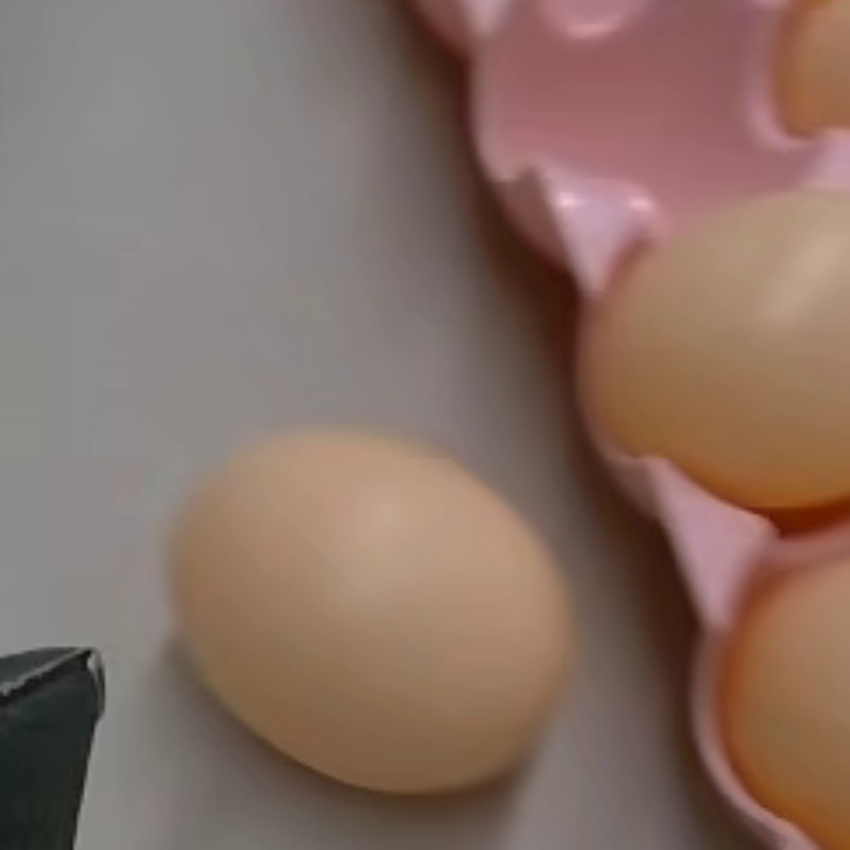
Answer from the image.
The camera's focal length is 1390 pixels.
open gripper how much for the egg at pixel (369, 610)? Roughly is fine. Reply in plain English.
In reality, the egg at pixel (369, 610) is 5 centimetres wide.
